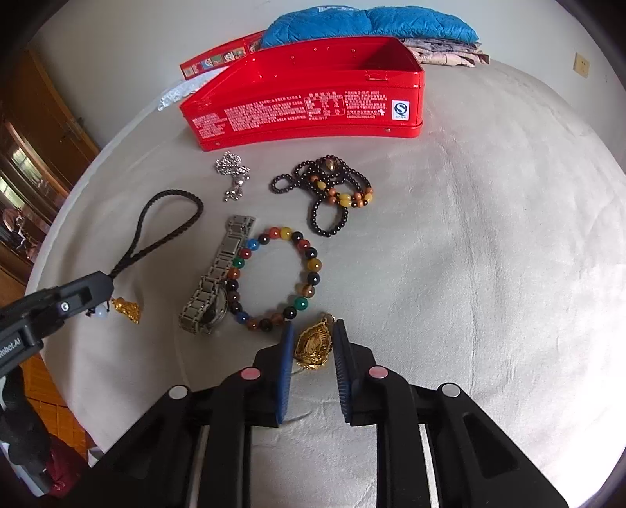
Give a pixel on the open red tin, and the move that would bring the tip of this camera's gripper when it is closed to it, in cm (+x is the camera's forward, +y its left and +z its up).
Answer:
[305,113], offset (6.0, 0.8, 17.8)

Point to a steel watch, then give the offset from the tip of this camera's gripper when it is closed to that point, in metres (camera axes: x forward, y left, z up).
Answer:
(218, 280), offset (0.017, 0.062, 0.027)

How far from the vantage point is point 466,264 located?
0.128 metres

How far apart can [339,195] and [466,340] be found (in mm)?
124

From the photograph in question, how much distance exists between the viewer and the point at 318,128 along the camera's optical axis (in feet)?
0.661

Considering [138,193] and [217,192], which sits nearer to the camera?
[217,192]

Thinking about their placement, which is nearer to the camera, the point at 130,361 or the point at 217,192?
the point at 130,361

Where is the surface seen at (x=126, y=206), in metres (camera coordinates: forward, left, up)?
(0.239, 0.245, 0.080)

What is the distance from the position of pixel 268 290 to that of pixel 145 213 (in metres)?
0.190

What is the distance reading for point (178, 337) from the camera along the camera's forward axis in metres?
0.142

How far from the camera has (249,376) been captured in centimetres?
7.7

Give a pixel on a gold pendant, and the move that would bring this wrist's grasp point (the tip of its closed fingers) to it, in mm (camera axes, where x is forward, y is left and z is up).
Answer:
(313, 345), offset (-7, 1, -5)

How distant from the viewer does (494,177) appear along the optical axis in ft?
0.502

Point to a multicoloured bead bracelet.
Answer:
[313,265]

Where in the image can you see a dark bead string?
(329,191)

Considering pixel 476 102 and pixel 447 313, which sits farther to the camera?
pixel 476 102

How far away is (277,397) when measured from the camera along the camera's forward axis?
72 millimetres

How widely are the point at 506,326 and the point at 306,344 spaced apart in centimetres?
12.0

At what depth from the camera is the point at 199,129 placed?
21.4 centimetres

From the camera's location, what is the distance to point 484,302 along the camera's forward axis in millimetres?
115

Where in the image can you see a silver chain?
(233,171)

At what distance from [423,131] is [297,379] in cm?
23.8

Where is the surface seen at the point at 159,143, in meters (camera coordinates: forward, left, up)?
(0.311, 0.264, 0.212)
